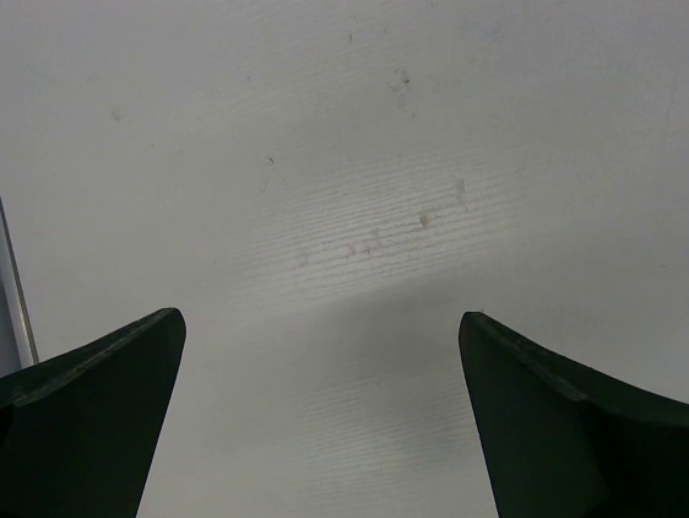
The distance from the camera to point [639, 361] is 269 millimeters.
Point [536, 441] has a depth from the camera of 94 millimeters.
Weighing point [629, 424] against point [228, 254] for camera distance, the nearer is point [629, 424].
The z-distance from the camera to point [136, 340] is 118 millimeters.
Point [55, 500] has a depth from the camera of 83 millimeters.
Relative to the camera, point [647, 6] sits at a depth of 272 millimeters.
